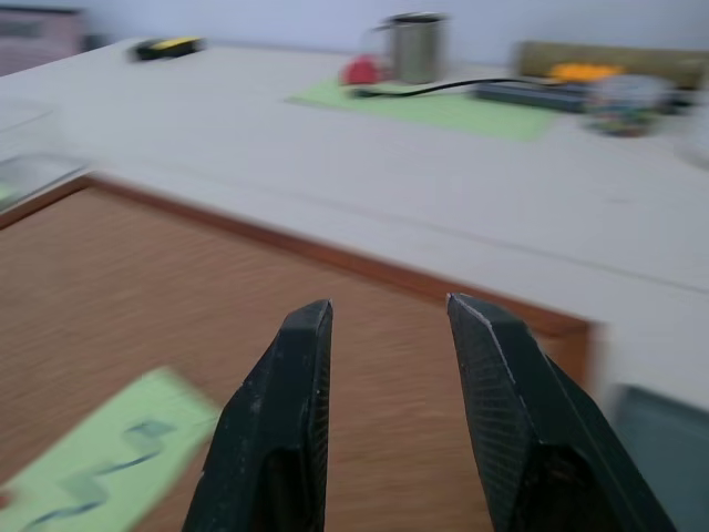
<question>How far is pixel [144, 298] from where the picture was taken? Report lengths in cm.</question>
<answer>24.2</answer>
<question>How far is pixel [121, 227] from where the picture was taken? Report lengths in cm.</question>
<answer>30.0</answer>
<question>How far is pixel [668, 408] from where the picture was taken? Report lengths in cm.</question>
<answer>17.8</answer>
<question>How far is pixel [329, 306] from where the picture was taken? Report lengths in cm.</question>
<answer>9.3</answer>
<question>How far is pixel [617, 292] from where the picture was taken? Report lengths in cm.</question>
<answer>24.6</answer>
